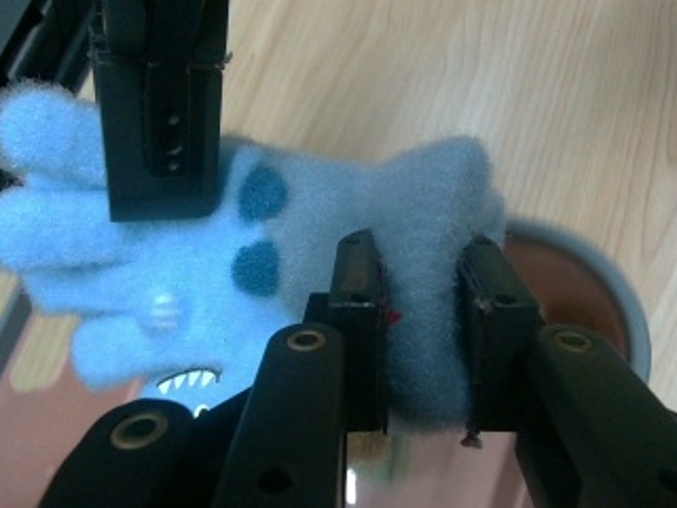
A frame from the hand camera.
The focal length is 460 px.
Input: Find the distance between pixel column 661, row 291 and the camera. [mm]
Output: ~189 millimeters
Input: Does pixel column 656, row 276 or pixel column 544, row 255 sit farther from the camera?
Output: Pixel column 656, row 276
Input: Report the depth value at the blue glove @ column 240, row 244. [mm]
Output: ~126 millimeters
Input: From the camera, how far is pixel column 81, row 401, in mm?
Output: ~274 millimeters
